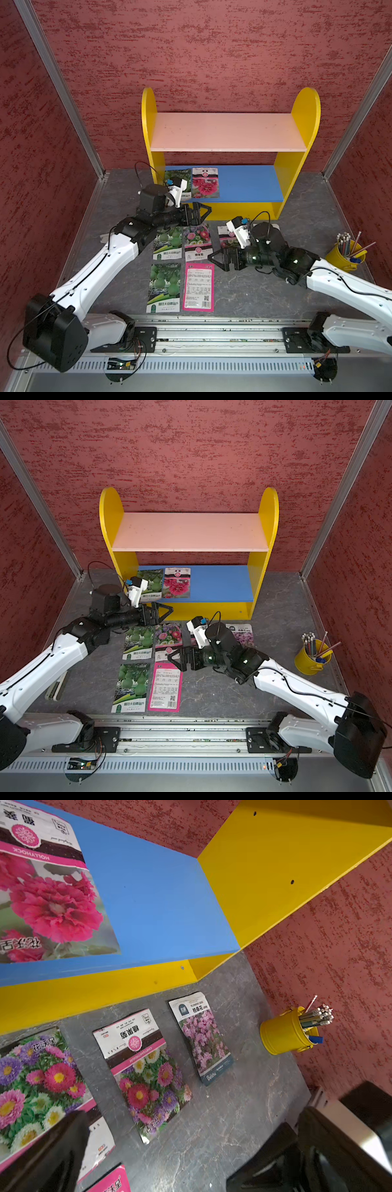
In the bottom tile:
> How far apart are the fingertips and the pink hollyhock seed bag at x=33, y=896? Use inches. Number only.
8.8
